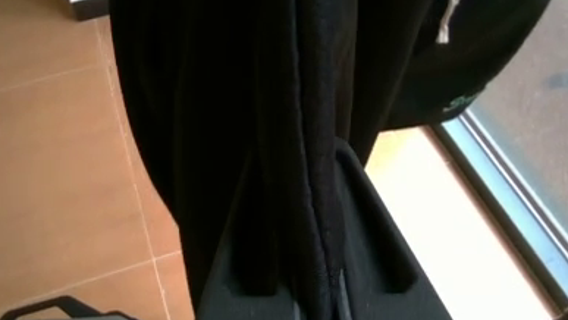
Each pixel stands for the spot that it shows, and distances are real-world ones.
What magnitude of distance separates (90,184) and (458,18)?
1.157m

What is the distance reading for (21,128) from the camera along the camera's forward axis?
1.503 metres

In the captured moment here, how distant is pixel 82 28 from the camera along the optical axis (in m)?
1.758

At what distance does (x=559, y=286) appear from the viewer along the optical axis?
1229 mm

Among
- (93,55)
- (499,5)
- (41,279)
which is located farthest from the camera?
(93,55)

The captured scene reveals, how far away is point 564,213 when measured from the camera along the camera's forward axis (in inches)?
51.58

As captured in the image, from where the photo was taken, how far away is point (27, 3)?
1.828m

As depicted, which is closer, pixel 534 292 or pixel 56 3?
pixel 534 292

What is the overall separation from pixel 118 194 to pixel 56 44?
0.711 metres

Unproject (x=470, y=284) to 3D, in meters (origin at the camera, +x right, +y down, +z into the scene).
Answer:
(0.492, 0.328, 1.263)

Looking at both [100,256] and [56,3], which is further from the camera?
[56,3]

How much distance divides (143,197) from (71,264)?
0.268 metres

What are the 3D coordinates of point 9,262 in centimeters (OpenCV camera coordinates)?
(-74.9, 27.9, 125.3)

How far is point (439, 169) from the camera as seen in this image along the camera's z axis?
145.1cm

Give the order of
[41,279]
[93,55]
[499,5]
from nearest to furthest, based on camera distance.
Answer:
[499,5] → [41,279] → [93,55]

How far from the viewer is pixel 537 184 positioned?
136.5 centimetres

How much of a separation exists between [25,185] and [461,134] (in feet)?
4.391

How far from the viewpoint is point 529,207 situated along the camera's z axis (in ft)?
4.421

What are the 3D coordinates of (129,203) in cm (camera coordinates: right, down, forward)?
(-45.0, 12.8, 137.0)

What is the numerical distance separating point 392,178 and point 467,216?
0.767 feet

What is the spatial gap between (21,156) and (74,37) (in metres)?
0.532

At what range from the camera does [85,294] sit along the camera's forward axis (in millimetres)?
1216

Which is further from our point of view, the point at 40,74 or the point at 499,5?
the point at 40,74
